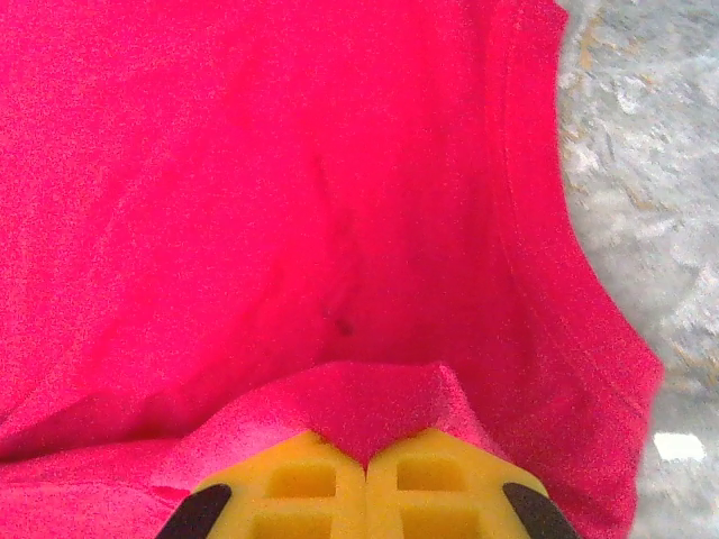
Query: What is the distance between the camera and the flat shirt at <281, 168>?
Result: 8.6 in.
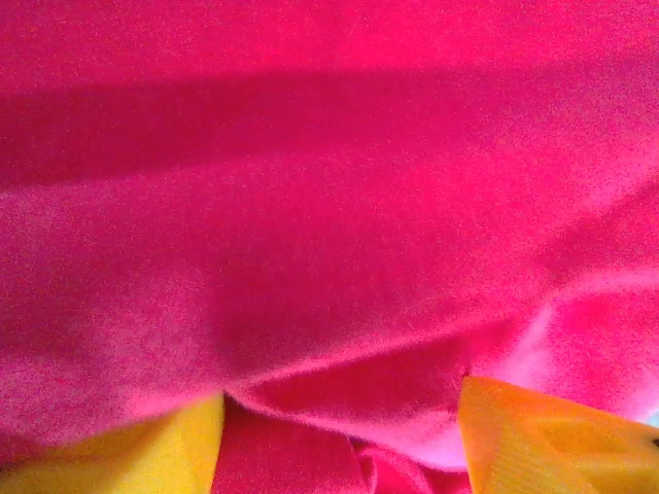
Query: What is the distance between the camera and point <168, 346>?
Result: 2.5 in.
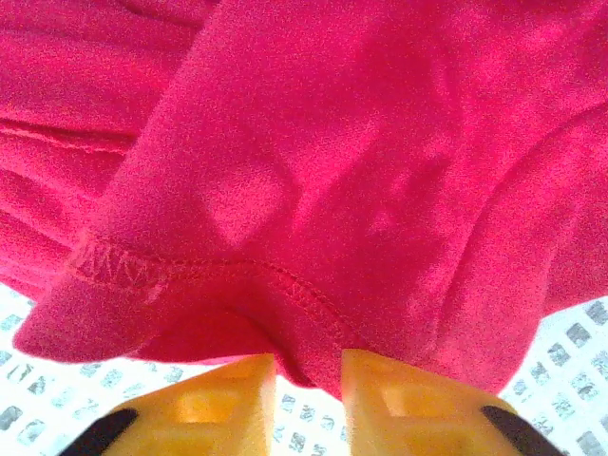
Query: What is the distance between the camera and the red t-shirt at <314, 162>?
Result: 2.9 in.
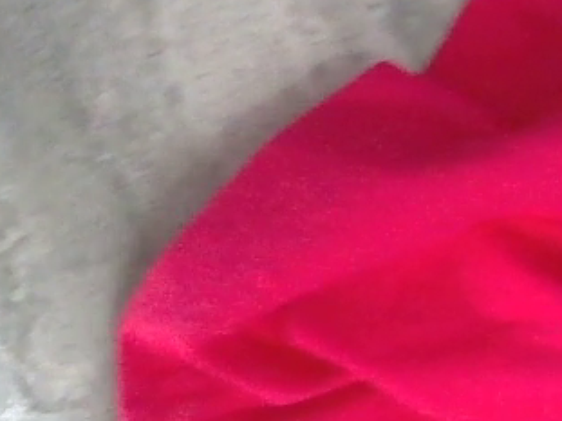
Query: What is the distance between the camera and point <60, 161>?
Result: 5.6 in.
